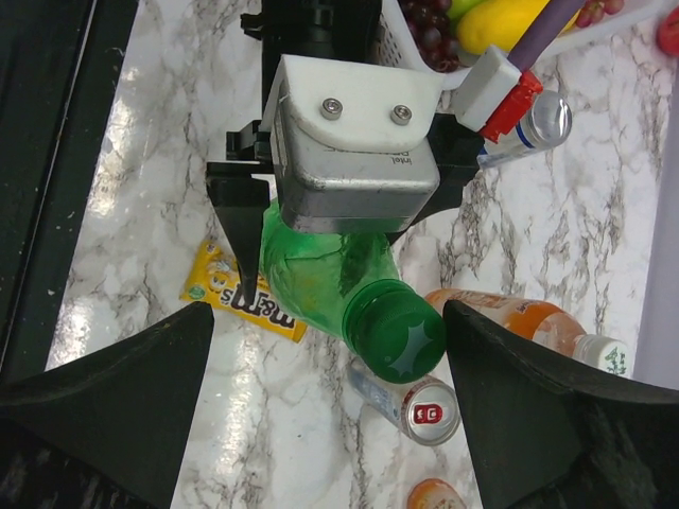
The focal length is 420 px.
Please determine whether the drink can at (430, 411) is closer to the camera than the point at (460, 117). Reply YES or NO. NO
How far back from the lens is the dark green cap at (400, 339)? approximately 5.3 inches
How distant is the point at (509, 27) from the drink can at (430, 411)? approximately 14.3 inches
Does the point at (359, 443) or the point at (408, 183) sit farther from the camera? the point at (359, 443)
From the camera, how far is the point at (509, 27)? approximately 15.6 inches
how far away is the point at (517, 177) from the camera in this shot approximately 20.5 inches
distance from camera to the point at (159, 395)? approximately 4.2 inches
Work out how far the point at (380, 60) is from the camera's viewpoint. approximately 18.3 inches
